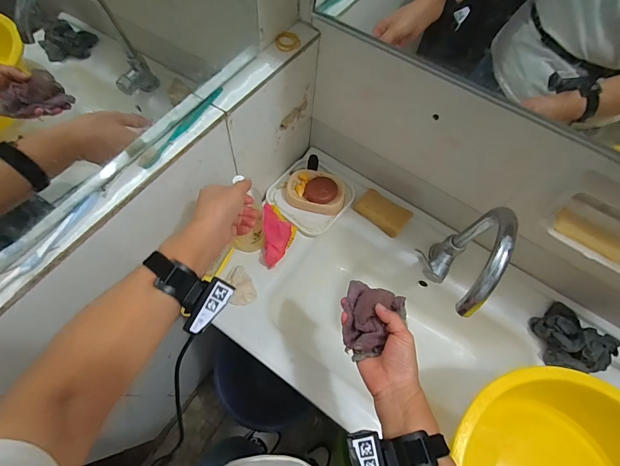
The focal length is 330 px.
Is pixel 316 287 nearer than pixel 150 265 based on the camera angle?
No

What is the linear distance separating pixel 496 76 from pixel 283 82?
2.007 feet

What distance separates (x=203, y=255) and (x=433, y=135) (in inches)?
19.69

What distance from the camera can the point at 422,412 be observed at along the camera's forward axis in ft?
1.259

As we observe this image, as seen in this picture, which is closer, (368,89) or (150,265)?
(150,265)

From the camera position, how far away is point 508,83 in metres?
0.816

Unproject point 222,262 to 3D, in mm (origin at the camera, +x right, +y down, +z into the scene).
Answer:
(-183, 61, 687)

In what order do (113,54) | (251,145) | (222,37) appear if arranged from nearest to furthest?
(251,145)
(222,37)
(113,54)

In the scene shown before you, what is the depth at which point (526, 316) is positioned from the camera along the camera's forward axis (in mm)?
705

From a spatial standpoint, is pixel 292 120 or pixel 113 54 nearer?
pixel 292 120

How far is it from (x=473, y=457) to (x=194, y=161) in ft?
2.504

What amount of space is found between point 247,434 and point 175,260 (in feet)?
3.666

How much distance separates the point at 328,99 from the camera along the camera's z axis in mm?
700

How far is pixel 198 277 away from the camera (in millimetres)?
393

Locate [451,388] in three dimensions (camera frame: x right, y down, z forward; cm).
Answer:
(32.2, 35.2, 75.8)

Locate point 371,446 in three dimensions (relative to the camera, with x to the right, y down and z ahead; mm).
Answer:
(67, 234, 365)

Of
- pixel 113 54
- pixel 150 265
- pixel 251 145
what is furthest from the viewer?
pixel 113 54

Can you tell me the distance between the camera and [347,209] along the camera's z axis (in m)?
0.780

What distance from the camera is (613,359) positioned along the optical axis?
66.6 centimetres

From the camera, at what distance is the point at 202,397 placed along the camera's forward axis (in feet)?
4.240

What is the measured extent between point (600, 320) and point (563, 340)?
116 millimetres

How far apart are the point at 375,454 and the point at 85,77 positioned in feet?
3.989

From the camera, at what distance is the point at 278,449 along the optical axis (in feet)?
3.986
